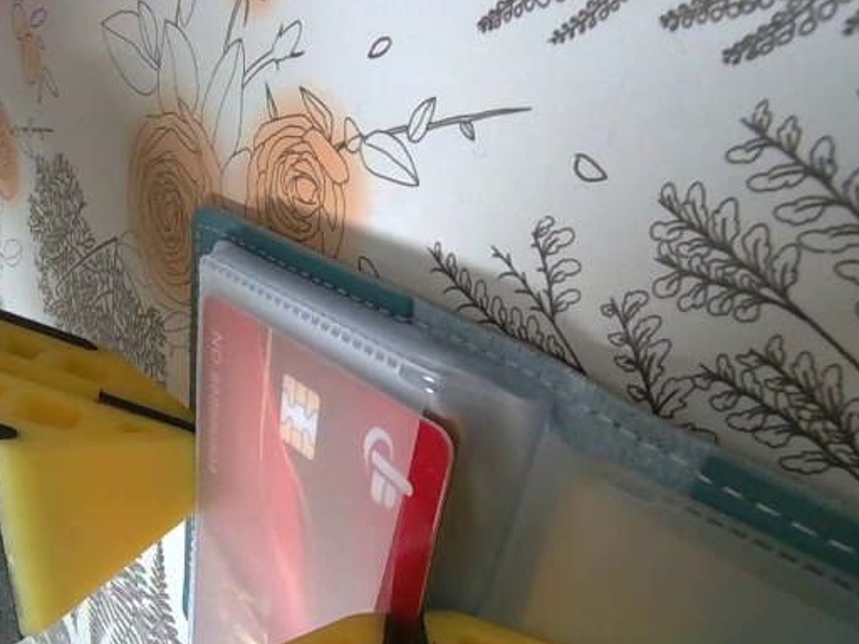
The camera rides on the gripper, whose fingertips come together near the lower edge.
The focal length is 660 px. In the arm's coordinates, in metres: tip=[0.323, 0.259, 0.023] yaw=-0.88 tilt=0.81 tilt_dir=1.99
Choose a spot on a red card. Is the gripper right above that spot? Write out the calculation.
Red card: at (307, 495)
Going straight down, the gripper lands at: (455, 610)
Gap right in the image ≈ -0.016 m
Gap up in the image ≈ 0.020 m
Image right, in the arm's axes = (cos(yaw), sin(yaw)) = (cos(-0.88), sin(-0.88)) = (0.637, -0.771)
Image up, in the arm's axes = (-sin(yaw), cos(yaw)) = (0.771, 0.637)
Move = gap right · image right + gap up · image up = -0.016 · (0.637, -0.771) + 0.020 · (0.771, 0.637) = (0.005, 0.025) m
New position = tip + move = (0.323, 0.259) + (0.005, 0.025) = (0.328, 0.284) m
Length of the move = √(0.005² + 0.025²) = 0.025 m
Lined up (within 0.02 m)? 0.025 ≥ 0.02, so no
